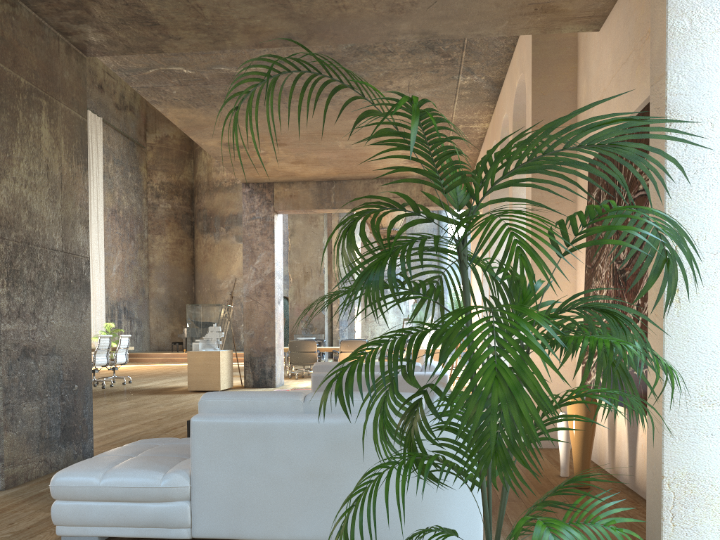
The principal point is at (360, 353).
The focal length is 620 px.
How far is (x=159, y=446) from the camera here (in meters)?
3.49

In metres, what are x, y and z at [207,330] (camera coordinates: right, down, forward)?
(-10.63, -1.58, 42.96)

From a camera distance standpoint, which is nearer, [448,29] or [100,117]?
[448,29]

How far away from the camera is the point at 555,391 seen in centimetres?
536

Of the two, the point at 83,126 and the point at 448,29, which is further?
the point at 83,126

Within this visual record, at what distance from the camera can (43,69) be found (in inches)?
175

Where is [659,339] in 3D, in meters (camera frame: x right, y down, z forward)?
(1.21, -0.06, 2.51)

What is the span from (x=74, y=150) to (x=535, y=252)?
445cm

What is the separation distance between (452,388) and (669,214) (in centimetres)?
899

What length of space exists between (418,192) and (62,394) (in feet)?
26.6

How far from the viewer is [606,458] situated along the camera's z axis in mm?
4480

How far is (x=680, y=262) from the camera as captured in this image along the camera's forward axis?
191 cm

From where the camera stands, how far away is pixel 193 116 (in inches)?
317

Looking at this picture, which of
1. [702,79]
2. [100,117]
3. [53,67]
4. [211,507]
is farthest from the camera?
[100,117]

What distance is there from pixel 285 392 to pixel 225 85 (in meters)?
5.31

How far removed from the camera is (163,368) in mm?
19039

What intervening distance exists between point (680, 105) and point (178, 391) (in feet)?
32.0

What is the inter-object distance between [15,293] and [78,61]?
2063mm

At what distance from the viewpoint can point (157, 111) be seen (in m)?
25.9

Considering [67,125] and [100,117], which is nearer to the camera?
[67,125]

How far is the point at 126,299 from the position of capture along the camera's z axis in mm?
23947

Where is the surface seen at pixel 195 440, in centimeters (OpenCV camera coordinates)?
(-77, 41, 288)

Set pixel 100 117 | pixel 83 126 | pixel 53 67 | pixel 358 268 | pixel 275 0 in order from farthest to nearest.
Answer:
pixel 100 117 → pixel 83 126 → pixel 53 67 → pixel 275 0 → pixel 358 268
